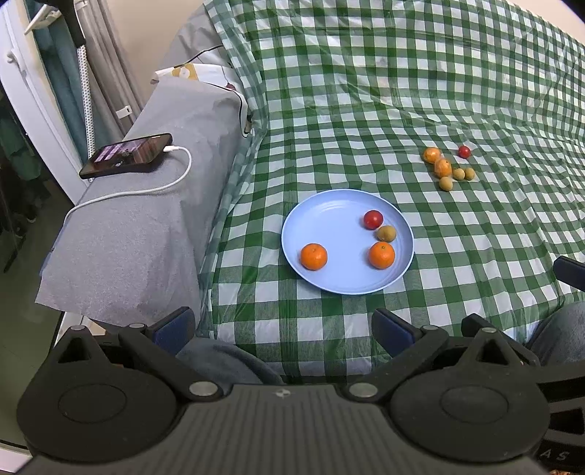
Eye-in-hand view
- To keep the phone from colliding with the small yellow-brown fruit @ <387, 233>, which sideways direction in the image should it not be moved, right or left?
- Right
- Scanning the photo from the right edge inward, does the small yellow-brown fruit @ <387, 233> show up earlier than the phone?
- Yes
